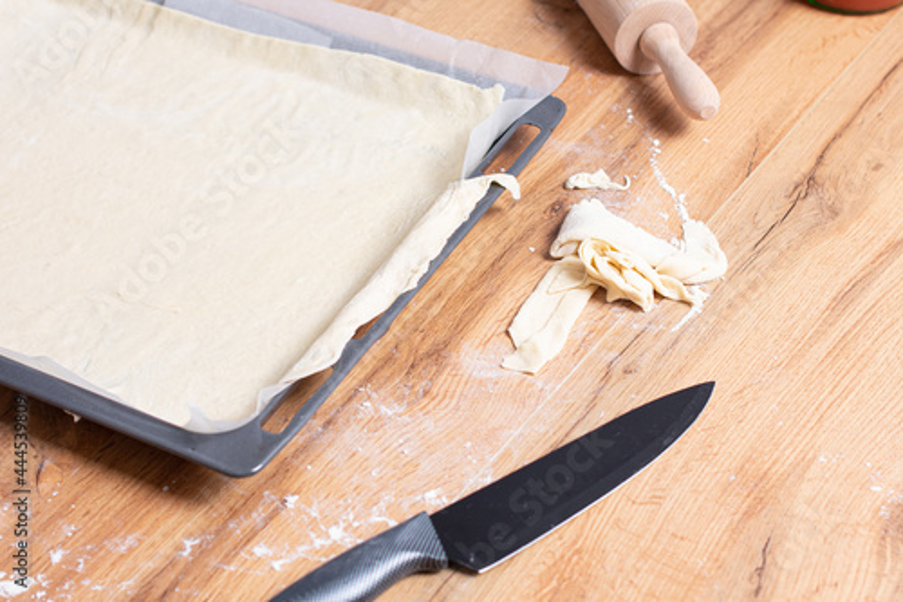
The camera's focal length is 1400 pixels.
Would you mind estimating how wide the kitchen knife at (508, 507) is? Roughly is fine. 0.04 m
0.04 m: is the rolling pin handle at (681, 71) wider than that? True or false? false
